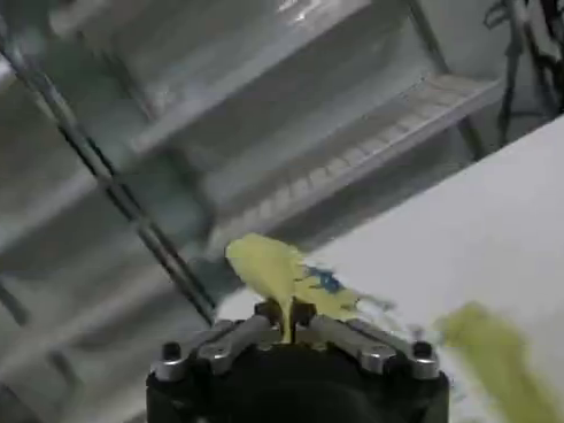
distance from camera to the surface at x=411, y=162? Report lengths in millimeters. Around 1373 millimeters.
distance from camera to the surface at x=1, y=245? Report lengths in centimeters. Around 105.5 centimeters.
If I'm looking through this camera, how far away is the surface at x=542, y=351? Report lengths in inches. Around 11.7 inches.
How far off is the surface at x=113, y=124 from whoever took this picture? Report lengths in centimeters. Around 128.6 centimeters.
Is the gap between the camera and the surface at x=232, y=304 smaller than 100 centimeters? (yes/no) Yes.
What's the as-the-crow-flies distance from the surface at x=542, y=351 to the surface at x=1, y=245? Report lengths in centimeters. Around 126.8 centimeters.
